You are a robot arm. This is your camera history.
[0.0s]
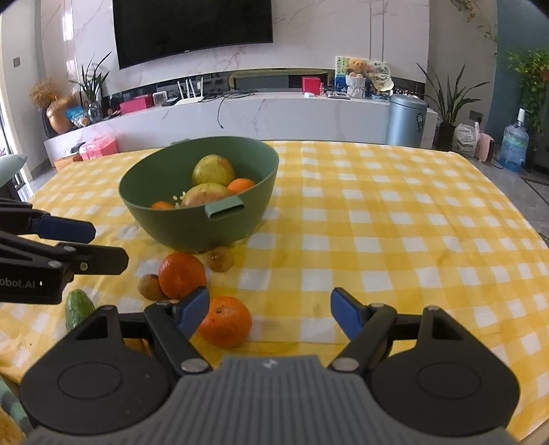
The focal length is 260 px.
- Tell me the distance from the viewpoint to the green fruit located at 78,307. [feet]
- It's about 0.6 feet away.
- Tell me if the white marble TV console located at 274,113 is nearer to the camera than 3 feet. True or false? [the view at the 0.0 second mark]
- False
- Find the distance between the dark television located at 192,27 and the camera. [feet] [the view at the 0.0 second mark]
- Roughly 4.3 feet.
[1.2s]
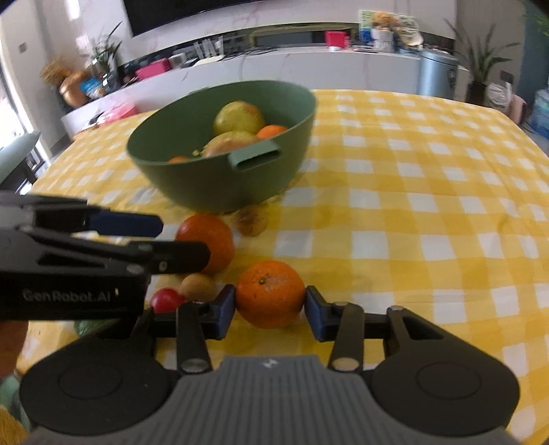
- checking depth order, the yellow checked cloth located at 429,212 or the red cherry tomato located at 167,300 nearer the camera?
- The red cherry tomato is nearer.
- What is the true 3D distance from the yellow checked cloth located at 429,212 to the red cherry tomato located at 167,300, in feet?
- Best guess: 0.8 feet.
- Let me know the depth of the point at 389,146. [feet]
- I'd estimate 1.0 feet.
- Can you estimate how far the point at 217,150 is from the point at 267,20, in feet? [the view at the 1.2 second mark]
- They're about 5.7 feet apart.
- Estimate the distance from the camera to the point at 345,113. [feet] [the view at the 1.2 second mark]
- 1.2 feet, roughly.
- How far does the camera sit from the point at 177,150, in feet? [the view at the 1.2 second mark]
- 1.0 feet.
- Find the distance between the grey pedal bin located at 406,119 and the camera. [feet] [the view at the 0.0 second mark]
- Roughly 4.2 feet from the viewpoint.
